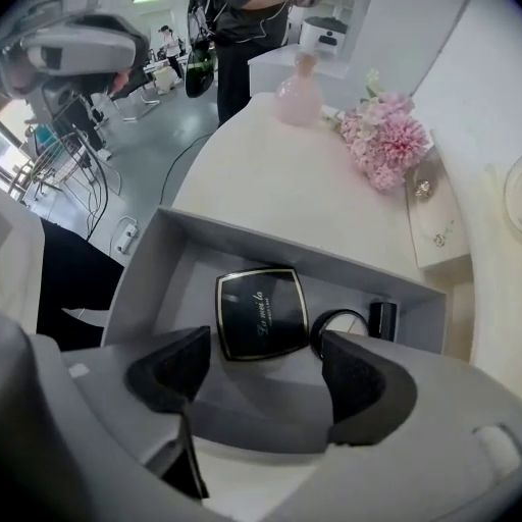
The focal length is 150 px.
the square black compact at (261,312) width estimate: 6.5 cm.
closest to lens, the white vanity table at (274,184) or the open grey box at (150,277): The open grey box.
camera range to the square black compact at (261,312): 10.4 cm.
Euclidean distance the white vanity table at (274,184) to the open grey box at (150,277): 15.0 cm.
